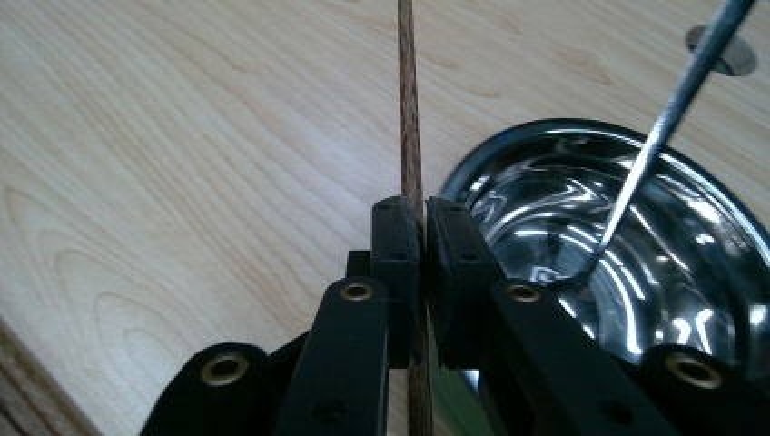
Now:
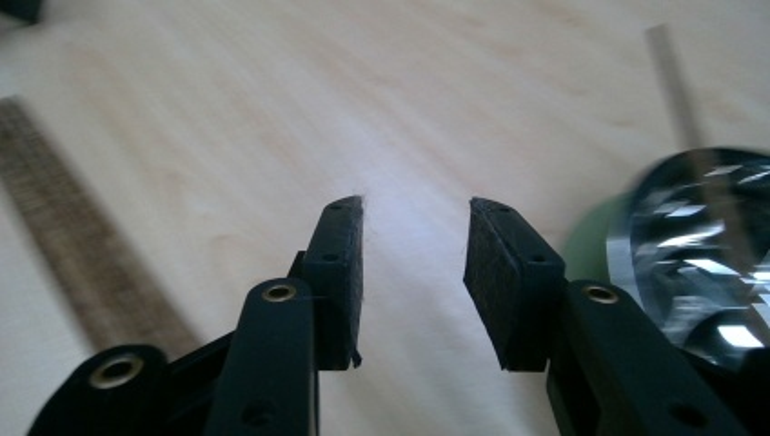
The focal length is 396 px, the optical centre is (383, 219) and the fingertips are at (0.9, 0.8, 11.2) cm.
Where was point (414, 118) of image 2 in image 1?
[278, 107]
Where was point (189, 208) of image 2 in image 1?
[29, 224]
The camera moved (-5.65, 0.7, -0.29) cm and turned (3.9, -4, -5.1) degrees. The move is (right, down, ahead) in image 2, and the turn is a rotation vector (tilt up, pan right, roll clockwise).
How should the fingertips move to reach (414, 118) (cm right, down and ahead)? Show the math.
In image 1: (278, 107)
Lens distortion: small
Corrected for the turn = (278, 107) rotated by (-3.9, 4, 5.1) degrees = (317, 130)
Disparity in x = 317 − 414 = -97 px
Pixels from centre = 317 − 383 = -66 px
Depth = (focal length × move right − pixels from centre × move ahead) ÷ disparity = (396 × (-5.65) − (-66) × (-0.29)) ÷ (-97) = (-2237.4 − 19.14) ÷ (-97) = -2256.54 ÷ (-97) = 23.3 cm
Right of the camera = (x − centre x) × depth ÷ focal length = (414 − 383) × 23.3 ÷ 396 = 1.8 cm
Down from the camera = (y − centre y) × depth ÷ focal length = (118 − 219) × 23.3 ÷ 396 = -5.9 cm
From the fingertips = (right, down, depth) − fingertips = (1.8, -5.9, 23.3) − (0.9, 0.8, 11.2) = (0.9, -6.7, 12.1) cm
Between the fingers? no
